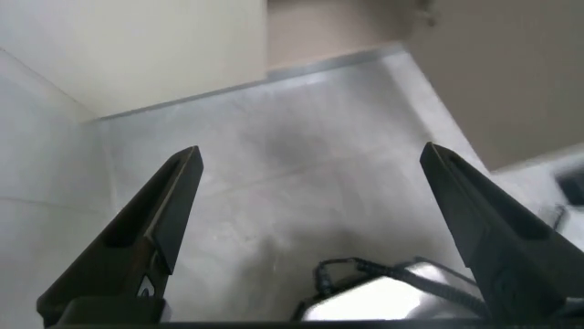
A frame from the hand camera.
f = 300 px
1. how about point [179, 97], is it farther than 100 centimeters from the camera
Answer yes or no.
No.
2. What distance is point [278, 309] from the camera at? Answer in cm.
69.1 centimeters.
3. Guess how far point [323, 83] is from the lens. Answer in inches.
34.4 inches.
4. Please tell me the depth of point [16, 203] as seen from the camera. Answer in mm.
438 millimeters.
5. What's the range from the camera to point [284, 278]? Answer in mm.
713 millimeters.
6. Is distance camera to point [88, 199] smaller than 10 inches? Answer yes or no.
No.
